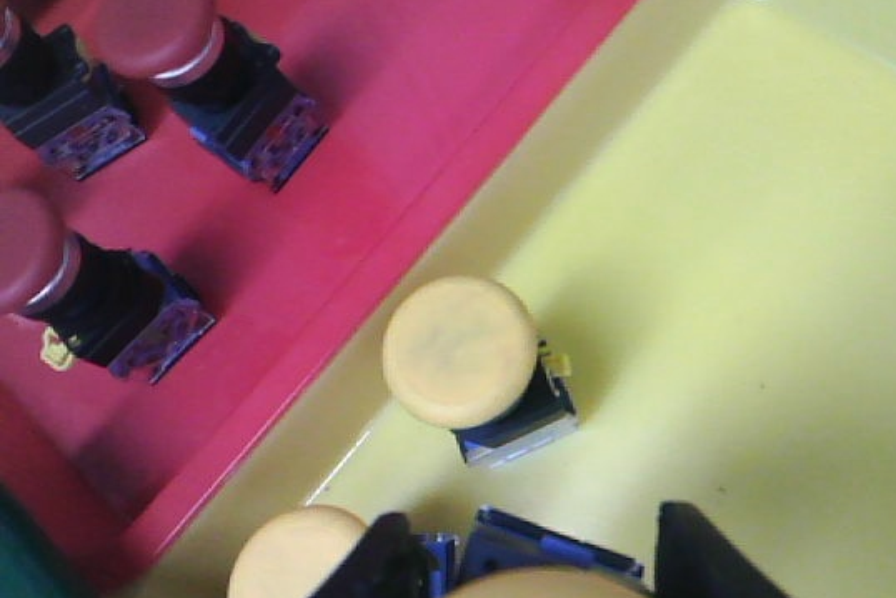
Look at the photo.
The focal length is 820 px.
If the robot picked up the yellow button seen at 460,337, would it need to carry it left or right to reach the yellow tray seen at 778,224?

right

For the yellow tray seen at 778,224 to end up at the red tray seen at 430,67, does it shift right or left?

left

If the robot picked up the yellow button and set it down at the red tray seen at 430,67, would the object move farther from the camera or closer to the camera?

farther

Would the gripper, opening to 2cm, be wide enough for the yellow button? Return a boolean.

false

